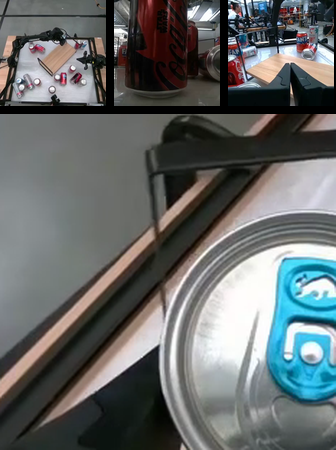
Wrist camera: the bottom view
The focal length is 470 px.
Which is nearest the camera out of the spot at x=117, y=176 and the spot at x=241, y=328?
spot at x=241, y=328
The spot at x=248, y=273 or the spot at x=147, y=122, which one's closer?
spot at x=248, y=273
What distance is the spot at x=12, y=396 from the camera at? (in millimetres) Just the number.
268
If you measured straight from the blue-tabbed can located at x=311, y=348 to the spot at x=248, y=273 with a ruler, what would you get? (in millimetres) Just the number.
18
Tell me the distance between the camera and the blue-tabbed can located at x=311, y=348. (in millimetres) Just the number.
79
Tell me the distance between the spot at x=241, y=328 and the spot at x=221, y=359. (in millimetres) Just the number.
7
How much distance lies between the spot at x=147, y=122 and the spot at x=117, y=176, point to point? (in millimetres) Just the number.
274
